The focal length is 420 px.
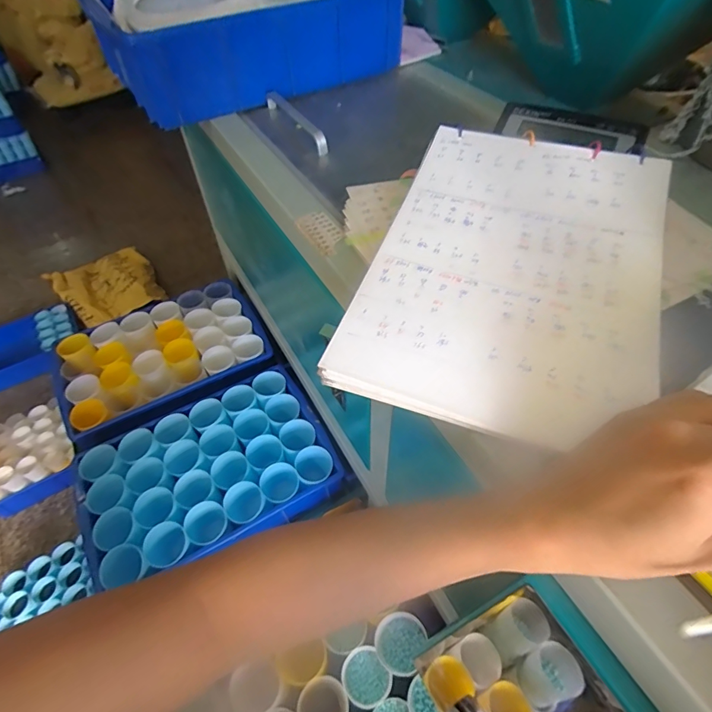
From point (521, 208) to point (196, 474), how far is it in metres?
0.640

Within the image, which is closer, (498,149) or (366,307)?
(366,307)

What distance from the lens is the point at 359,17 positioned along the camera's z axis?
2.041ft

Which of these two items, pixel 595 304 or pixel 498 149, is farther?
pixel 498 149

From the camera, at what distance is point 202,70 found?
581 mm

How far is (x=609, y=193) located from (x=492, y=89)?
41.8 cm

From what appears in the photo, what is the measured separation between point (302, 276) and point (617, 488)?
2.714ft

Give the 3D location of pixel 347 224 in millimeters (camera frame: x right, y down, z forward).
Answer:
(-8, -128, 411)

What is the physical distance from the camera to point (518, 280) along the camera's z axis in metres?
0.324

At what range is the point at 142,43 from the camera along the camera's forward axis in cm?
49.9

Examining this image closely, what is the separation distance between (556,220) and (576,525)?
0.259 meters

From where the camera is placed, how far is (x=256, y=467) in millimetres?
723

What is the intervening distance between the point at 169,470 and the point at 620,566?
27.75 inches

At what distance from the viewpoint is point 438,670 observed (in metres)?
0.565

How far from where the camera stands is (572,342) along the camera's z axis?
0.293 meters

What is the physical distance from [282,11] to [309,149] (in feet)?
0.829

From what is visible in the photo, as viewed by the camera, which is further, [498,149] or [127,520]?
[127,520]

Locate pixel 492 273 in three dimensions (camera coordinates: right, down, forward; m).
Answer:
(0.107, -0.064, 0.329)

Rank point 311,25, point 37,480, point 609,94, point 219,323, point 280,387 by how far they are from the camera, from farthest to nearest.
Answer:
point 37,480 → point 219,323 → point 280,387 → point 311,25 → point 609,94

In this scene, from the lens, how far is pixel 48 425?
151.4 cm

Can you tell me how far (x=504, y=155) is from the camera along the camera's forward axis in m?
0.401

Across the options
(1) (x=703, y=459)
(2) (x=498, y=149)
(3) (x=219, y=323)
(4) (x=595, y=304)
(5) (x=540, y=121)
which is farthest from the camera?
(3) (x=219, y=323)

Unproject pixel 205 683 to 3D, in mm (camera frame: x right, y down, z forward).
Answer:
(-87, 190, 244)
